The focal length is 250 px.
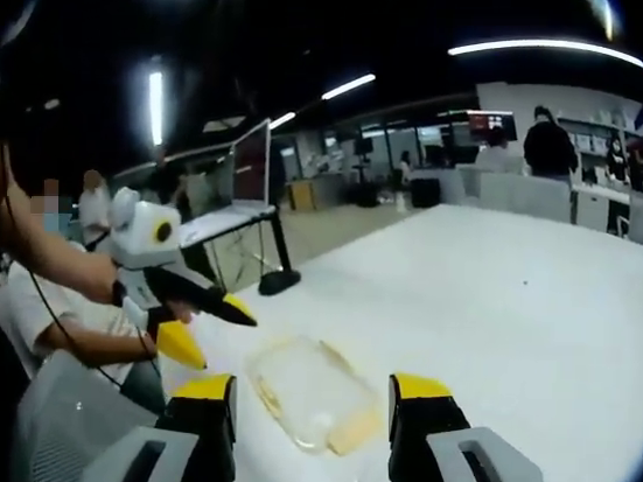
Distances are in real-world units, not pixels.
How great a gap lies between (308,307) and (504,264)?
451 millimetres

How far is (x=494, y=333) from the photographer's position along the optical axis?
0.277m

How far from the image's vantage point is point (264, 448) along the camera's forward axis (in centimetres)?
18.0

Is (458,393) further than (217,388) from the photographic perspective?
Yes

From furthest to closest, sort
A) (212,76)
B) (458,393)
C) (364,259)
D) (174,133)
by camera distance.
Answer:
(174,133)
(212,76)
(364,259)
(458,393)

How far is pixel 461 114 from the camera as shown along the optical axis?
3618mm

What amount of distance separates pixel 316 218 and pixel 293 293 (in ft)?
13.282

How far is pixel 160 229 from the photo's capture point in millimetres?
215

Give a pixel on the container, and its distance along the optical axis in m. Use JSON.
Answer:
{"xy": [300, 382], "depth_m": 0.272}

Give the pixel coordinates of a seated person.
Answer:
[62, 311]

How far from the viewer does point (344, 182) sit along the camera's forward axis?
511.4cm

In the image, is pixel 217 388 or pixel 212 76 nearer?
pixel 217 388

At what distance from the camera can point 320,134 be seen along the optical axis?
4.972 meters

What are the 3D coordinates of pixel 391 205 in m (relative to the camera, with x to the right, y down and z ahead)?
(1.380, -0.701, 4.712)

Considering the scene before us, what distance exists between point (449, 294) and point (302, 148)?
528.7cm

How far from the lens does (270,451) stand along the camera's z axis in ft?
0.582

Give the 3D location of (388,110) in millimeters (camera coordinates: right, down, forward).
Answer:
(1328, -2598, 4276)

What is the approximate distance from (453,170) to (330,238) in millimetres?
2411

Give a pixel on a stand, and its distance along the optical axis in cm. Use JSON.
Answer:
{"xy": [278, 243], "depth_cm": 86.5}

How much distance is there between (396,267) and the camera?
1.781 ft
